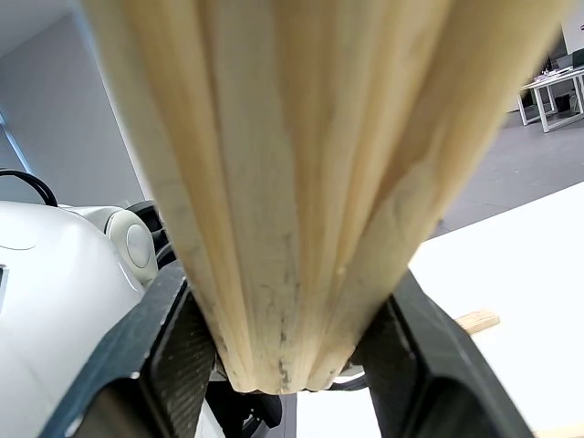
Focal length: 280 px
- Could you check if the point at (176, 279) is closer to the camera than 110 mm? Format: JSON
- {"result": true}
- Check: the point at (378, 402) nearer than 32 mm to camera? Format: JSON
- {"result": false}
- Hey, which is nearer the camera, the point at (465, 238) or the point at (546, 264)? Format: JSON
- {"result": "point at (546, 264)"}
